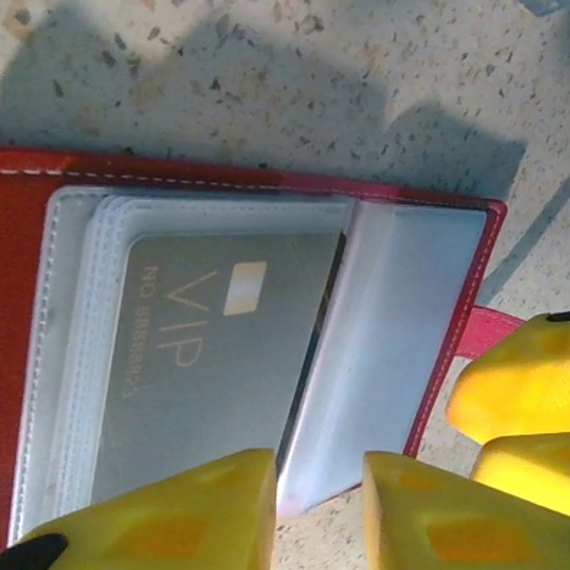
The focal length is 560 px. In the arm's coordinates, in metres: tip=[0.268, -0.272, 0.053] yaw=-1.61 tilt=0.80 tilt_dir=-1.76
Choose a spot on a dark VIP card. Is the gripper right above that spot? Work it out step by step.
Dark VIP card: pixel (219, 311)
Spot straight below the gripper: (209, 387)
Error right in the image ≈ 0.004 m
Error up in the image ≈ 0.016 m
Image right, in the arm's axes = (cos(yaw), sin(yaw)) = (cos(-1.61), sin(-1.61)) = (-0.039, -0.999)
Image up, in the arm's axes = (-sin(yaw), cos(yaw)) = (0.999, -0.039)
Move = error right × image right + error up × image up = 0.004 × (-0.039, -0.999) + 0.016 × (0.999, -0.039) = (0.016, -0.005) m
Goal = tip + move = (0.268, -0.272) + (0.016, -0.005) = (0.284, -0.277) m
Length of the move = √(0.016² + (-0.005)²) = 0.017 m
Lined up (within 0.02 m)? 0.017 < 0.02, so yes
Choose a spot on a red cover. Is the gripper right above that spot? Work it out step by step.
Red cover: pixel (5, 184)
Spot straight below the gripper: (209, 387)
Error right in the image ≈ -0.024 m
Error up in the image ≈ 0.049 m
Image right, in the arm's axes = (cos(yaw), sin(yaw)) = (cos(-1.61), sin(-1.61)) = (-0.039, -0.999)
Image up, in the arm's axes = (-sin(yaw), cos(yaw)) = (0.999, -0.039)
Move = error right × image right + error up × image up = -0.024 × (-0.039, -0.999) + 0.049 × (0.999, -0.039) = (0.050, 0.022) m
Goal = tip + move = (0.268, -0.272) + (0.050, 0.022) = (0.318, -0.250) m
Length of the move = √(0.050² + 0.022²) = 0.055 m
Lined up (within 0.02 m)? 0.055 ≥ 0.02, so no
